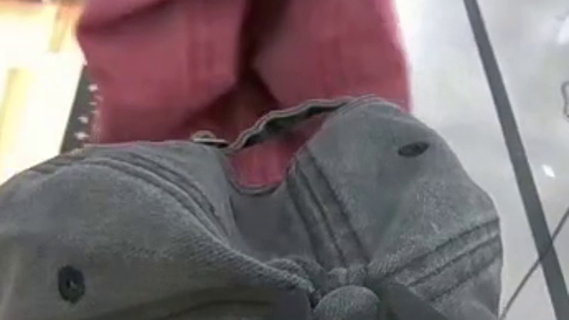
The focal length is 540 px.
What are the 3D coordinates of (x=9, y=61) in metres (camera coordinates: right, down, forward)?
(-0.300, -0.106, 0.597)

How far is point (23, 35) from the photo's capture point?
2.051 ft

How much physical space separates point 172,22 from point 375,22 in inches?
3.69

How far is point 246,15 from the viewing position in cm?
26.7

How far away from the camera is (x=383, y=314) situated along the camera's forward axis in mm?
92

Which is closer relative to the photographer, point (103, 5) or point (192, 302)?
point (192, 302)

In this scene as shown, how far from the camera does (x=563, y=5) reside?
2666 millimetres

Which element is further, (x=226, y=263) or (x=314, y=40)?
(x=314, y=40)

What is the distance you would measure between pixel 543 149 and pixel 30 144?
1913 millimetres

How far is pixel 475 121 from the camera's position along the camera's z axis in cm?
201.6

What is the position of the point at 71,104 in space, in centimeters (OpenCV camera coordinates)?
(-22.7, -5.8, 58.2)

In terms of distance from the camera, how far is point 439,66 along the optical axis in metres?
2.166

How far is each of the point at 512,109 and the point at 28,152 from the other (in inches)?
76.97

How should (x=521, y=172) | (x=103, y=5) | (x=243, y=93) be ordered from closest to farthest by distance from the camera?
(x=103, y=5) < (x=243, y=93) < (x=521, y=172)

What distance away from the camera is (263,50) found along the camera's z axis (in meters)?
0.275

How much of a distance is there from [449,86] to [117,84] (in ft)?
6.556

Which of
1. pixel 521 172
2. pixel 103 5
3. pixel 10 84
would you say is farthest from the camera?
pixel 521 172

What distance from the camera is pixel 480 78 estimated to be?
2.181m

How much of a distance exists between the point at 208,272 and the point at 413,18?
2355mm

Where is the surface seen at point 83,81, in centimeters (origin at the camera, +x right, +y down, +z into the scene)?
(-22.2, -8.5, 60.4)

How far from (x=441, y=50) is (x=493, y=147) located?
1.653 feet

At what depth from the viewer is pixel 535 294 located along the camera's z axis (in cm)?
158.9
